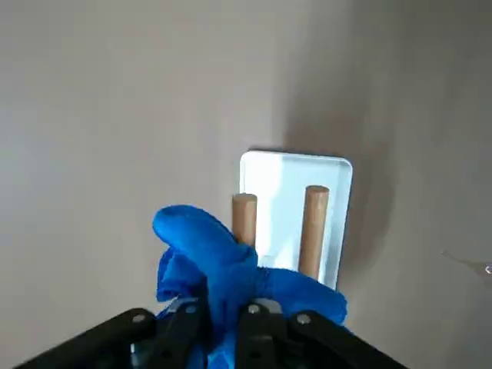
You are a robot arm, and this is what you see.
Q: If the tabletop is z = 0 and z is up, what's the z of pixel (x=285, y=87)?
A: 0.0 cm
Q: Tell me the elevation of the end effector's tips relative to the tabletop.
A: 15.4 cm
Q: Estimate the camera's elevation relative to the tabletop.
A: 28.1 cm
